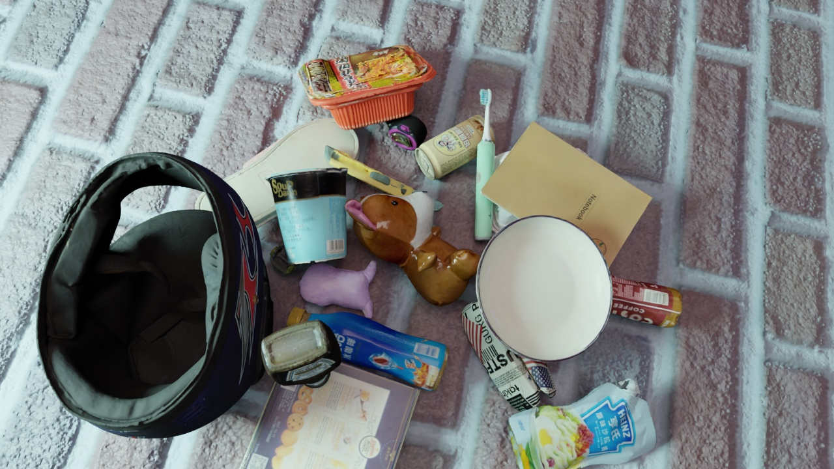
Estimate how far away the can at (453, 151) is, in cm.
91.3
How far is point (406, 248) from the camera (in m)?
0.758
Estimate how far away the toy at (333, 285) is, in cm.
84.0
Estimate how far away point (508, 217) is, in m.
0.871
